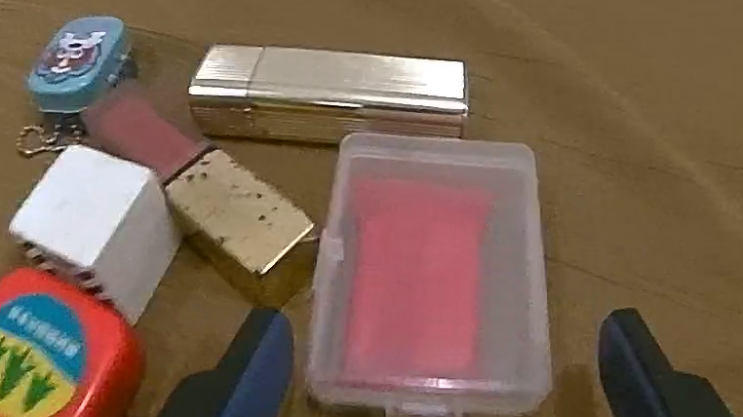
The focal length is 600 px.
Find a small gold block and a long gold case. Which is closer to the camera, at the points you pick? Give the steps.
Small gold block: at (239, 227), depth ≈ 13.4 cm
Long gold case: at (332, 90), depth ≈ 16.7 cm
Compare the depths: 13.4 < 16.7
Closer: small gold block
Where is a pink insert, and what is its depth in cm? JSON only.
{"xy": [429, 277], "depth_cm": 13.1}
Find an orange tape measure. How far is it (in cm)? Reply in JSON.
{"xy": [44, 363], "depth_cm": 10.4}
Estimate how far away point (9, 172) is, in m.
0.156
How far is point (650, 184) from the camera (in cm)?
18.2
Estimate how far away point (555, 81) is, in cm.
21.0
